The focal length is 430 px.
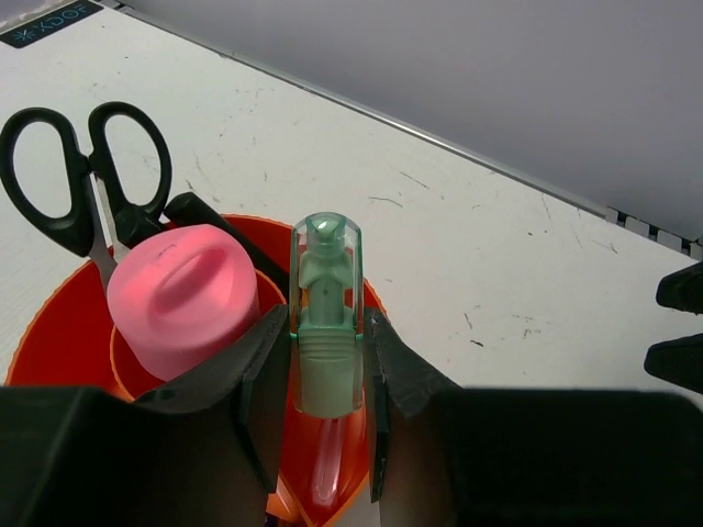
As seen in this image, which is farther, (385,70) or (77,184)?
(385,70)

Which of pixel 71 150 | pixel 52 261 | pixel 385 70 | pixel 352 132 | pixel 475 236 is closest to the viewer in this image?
pixel 71 150

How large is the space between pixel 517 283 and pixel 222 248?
261 mm

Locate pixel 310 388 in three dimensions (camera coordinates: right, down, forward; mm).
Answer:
(-11, 39, 140)

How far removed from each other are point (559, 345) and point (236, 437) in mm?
282

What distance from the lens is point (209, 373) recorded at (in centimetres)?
8.7

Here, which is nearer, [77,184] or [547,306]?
[77,184]

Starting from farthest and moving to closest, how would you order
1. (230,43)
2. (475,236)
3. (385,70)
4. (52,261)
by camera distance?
1. (230,43)
2. (385,70)
3. (475,236)
4. (52,261)

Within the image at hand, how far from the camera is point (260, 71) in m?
0.442

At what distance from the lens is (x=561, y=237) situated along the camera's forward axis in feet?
1.169

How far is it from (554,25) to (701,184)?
0.636 ft

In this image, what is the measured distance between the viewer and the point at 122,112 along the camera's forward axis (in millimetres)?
184

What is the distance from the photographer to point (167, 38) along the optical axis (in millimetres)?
458

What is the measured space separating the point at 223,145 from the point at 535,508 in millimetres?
385

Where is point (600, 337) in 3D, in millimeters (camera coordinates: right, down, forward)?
(184, 50, 306)

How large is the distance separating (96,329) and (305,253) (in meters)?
0.130

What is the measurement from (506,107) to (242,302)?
0.375 m

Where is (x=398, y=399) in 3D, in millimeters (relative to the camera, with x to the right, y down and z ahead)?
(9, 22, 71)

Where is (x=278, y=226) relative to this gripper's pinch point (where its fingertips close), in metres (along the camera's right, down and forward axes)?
(-0.026, -0.037, 0.060)

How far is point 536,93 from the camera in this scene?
0.388 m

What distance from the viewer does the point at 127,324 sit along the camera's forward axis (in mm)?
112

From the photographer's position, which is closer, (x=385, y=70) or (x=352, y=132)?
(x=352, y=132)

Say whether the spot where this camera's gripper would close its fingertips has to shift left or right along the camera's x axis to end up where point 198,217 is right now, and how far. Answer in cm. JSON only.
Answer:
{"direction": "left", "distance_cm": 5.8}

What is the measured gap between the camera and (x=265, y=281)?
16.3cm

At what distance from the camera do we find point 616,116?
0.372m

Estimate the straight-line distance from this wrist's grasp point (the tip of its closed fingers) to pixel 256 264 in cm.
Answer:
6.8

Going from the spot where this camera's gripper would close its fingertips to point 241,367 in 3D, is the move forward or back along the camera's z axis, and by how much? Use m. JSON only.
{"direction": "back", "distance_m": 0.058}
